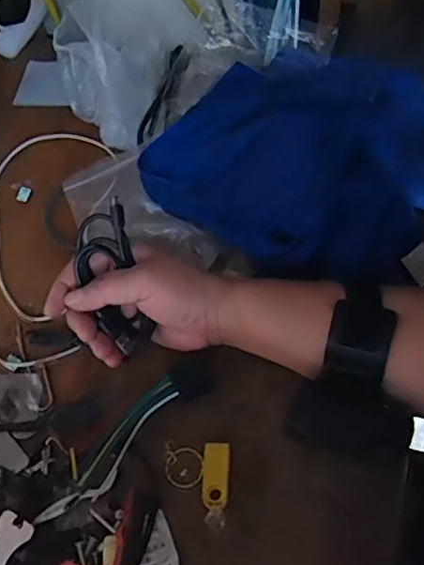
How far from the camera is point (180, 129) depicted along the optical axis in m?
0.469

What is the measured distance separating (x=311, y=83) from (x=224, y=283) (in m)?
0.211

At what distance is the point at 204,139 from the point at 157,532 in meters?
0.282

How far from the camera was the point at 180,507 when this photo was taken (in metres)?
0.364

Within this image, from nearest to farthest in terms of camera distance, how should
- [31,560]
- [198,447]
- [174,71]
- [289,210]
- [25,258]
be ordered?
1. [31,560]
2. [198,447]
3. [289,210]
4. [25,258]
5. [174,71]

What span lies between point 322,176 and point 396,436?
0.191 m

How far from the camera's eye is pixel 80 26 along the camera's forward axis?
474 mm

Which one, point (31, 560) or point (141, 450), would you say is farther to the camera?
point (141, 450)

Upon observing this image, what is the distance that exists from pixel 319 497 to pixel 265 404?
6.6 centimetres

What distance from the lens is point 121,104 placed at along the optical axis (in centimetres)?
51.7

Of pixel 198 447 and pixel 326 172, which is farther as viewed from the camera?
pixel 326 172

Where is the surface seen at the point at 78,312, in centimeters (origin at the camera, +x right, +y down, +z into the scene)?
(-8.7, 1.9, 38.5)

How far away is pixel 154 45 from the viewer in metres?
0.493

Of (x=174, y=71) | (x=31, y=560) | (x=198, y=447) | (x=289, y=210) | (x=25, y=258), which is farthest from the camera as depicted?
(x=174, y=71)

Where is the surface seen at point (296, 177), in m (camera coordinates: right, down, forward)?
(0.062, -0.077, 0.428)

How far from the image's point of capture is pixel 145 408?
39.3 cm

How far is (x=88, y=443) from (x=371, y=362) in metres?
0.193

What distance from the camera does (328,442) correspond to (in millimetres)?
338

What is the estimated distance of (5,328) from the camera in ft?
1.482

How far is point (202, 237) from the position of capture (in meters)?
0.423

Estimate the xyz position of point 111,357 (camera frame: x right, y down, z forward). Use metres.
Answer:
(-0.067, 0.049, 0.388)

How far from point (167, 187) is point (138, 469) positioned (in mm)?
212

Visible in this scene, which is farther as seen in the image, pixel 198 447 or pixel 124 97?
pixel 124 97
